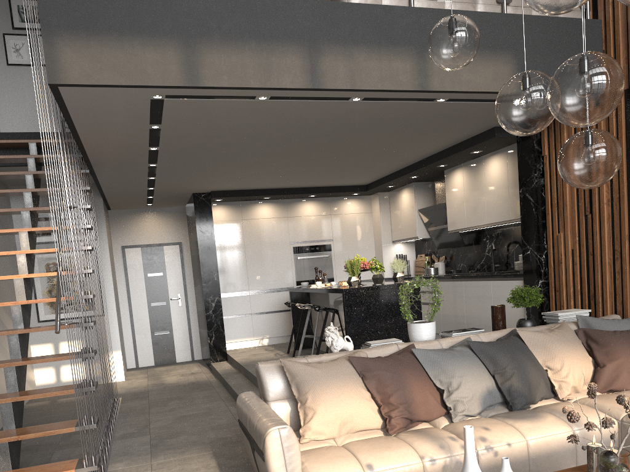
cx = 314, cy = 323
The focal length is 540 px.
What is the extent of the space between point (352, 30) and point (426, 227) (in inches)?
178

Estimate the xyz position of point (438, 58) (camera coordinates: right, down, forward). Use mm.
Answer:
(454, -976, 1982)

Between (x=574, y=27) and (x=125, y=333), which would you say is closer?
(x=574, y=27)

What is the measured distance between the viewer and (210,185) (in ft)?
24.1

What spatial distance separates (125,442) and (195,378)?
9.30 feet

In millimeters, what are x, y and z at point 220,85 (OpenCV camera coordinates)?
(-633, -1601, 3611)

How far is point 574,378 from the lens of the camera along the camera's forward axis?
3.60m

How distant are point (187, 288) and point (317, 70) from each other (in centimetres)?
604

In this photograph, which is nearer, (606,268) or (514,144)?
(606,268)

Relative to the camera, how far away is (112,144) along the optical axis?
15.8 ft

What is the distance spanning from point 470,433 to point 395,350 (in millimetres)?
1715

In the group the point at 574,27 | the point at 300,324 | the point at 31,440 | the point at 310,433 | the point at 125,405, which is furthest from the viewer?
the point at 300,324

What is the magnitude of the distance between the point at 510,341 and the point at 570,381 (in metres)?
0.46

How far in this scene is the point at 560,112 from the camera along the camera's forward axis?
183cm

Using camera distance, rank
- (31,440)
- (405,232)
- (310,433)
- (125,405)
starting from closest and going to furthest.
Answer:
1. (310,433)
2. (31,440)
3. (125,405)
4. (405,232)

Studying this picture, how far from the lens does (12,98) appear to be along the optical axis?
726 cm

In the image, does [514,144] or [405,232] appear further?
[405,232]

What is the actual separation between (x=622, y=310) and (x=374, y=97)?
2785 mm

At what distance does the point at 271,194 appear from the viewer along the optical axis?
8.08 meters

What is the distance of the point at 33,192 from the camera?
215 inches

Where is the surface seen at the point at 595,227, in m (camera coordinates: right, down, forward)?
(2.50, -0.86, 4.80)

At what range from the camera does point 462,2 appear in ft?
13.9

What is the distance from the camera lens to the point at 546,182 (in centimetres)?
533
